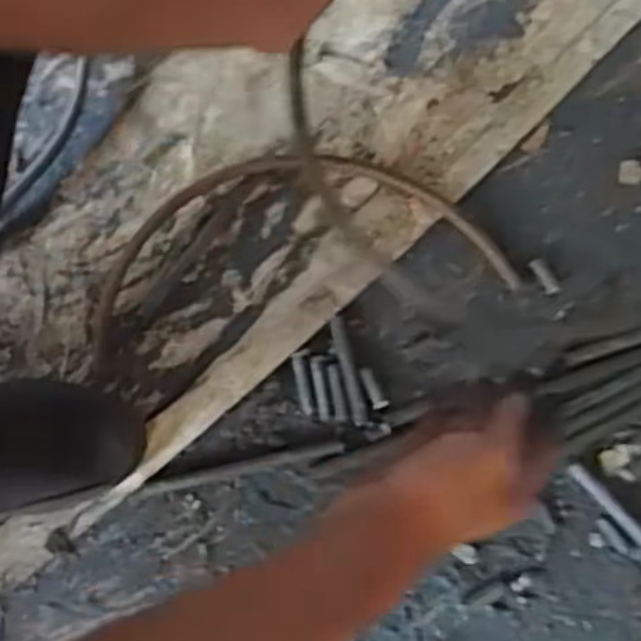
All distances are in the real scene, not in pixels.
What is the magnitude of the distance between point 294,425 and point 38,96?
1.160ft

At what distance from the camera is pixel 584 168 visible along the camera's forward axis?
2.588ft

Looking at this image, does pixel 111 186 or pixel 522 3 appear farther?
pixel 522 3

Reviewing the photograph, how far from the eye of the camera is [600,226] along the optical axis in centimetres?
77.4

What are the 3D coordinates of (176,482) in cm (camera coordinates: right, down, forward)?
(-11.0, 12.3, 66.6)

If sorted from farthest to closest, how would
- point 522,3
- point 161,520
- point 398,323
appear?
1. point 522,3
2. point 398,323
3. point 161,520

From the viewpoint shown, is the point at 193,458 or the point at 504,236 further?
the point at 504,236

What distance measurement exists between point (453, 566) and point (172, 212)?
0.352 meters

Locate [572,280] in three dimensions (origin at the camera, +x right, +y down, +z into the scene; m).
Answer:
(0.196, -0.030, 0.758)

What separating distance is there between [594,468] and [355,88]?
1.193ft

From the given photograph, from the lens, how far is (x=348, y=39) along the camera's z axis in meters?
0.797

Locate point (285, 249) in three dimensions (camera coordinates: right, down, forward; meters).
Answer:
(-0.032, -0.057, 0.738)

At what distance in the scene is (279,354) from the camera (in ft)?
2.288

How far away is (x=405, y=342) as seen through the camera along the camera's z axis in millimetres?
726

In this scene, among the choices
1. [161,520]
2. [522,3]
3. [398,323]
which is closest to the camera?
[161,520]

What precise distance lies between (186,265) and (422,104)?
24.1cm

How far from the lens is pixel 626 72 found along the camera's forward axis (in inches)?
32.10

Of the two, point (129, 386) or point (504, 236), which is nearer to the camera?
point (129, 386)

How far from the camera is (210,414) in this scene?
0.671m

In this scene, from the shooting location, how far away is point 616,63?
2.683 ft

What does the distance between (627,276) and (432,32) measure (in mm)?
262

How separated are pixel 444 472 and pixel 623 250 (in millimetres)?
400

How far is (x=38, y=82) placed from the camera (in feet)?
2.462
